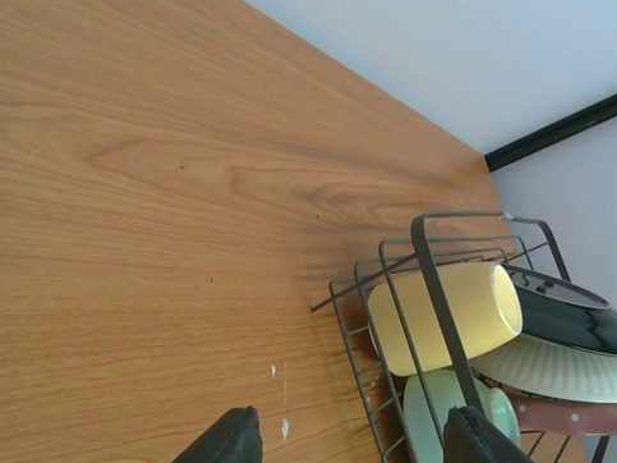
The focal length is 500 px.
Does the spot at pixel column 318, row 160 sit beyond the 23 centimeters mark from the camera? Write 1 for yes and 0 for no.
1
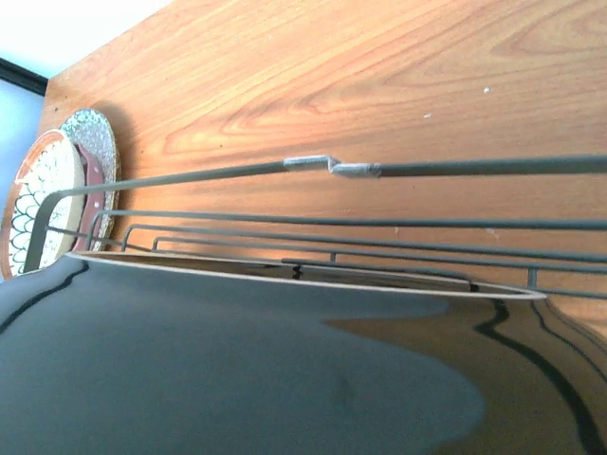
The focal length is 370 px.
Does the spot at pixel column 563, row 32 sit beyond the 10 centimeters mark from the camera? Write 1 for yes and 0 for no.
1
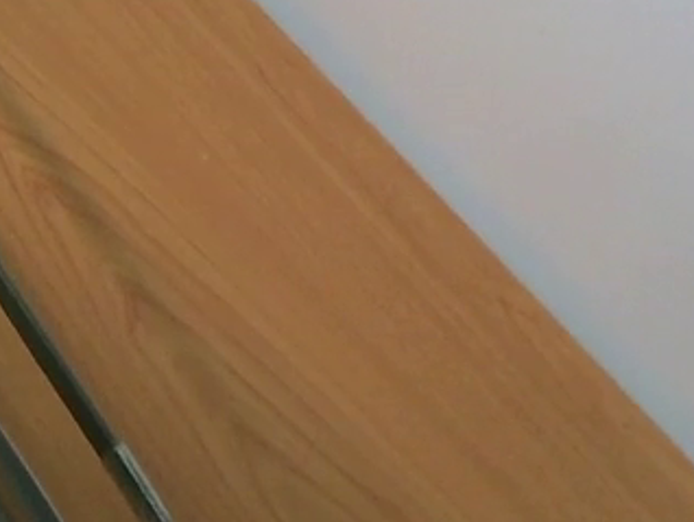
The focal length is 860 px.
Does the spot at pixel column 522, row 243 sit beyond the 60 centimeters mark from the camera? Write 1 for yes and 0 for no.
0
